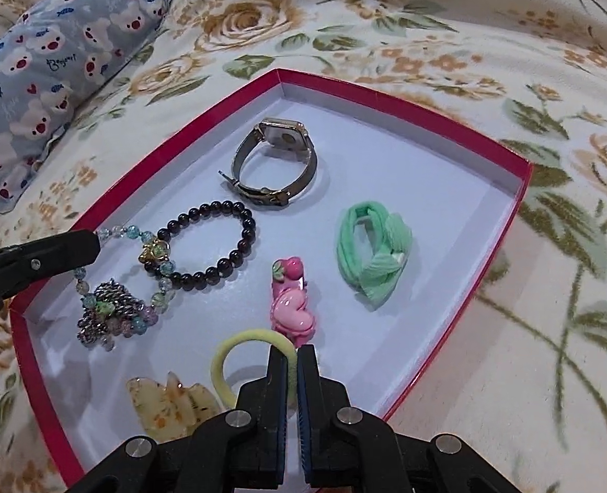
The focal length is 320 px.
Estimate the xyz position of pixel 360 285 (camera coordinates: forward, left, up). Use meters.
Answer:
(0.154, -0.028, -0.019)

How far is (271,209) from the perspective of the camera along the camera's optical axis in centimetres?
19.1

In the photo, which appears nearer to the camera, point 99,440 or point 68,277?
point 99,440

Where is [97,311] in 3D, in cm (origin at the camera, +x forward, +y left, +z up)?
(16.1, 12.3, -3.7)

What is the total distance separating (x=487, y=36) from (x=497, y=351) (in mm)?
378

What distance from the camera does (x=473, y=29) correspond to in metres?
0.301

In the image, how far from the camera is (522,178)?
15.7cm

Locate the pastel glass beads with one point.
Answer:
(151,315)

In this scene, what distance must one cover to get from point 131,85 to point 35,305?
1.439 ft

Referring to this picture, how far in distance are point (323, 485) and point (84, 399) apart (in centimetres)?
15.4

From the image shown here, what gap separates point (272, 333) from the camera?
117mm

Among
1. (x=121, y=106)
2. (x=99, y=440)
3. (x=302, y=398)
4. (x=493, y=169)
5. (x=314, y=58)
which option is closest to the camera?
(x=302, y=398)

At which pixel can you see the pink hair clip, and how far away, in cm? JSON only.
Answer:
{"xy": [291, 300], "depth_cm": 14.2}

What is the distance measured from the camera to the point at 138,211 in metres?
0.213

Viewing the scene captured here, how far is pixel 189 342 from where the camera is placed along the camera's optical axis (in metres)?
0.152

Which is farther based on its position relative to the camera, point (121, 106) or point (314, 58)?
point (121, 106)

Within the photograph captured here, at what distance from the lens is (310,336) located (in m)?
0.142

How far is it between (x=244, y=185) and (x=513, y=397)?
7.66 inches

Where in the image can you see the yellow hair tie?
(239,347)

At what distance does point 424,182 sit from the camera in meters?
0.184
